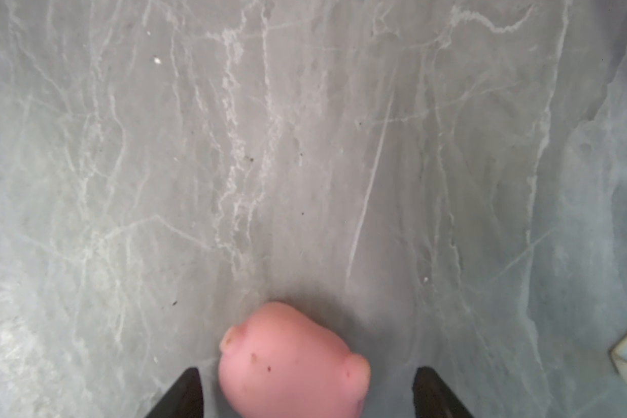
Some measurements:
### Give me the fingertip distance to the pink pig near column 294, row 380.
0.3 in.

